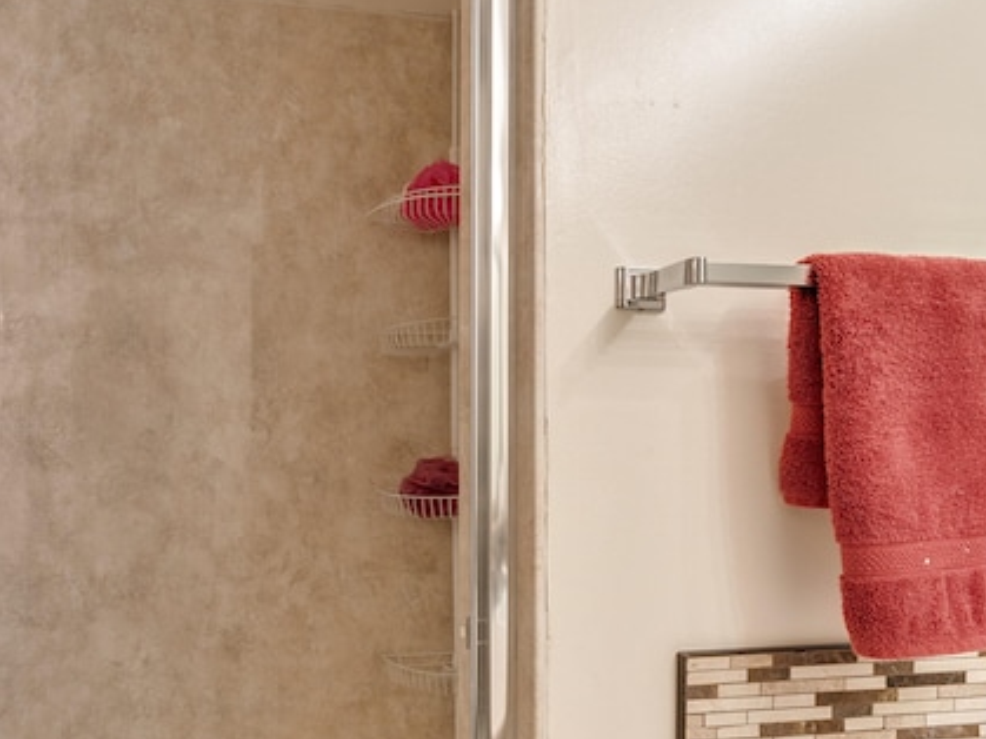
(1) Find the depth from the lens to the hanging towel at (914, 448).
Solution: 107.1 cm
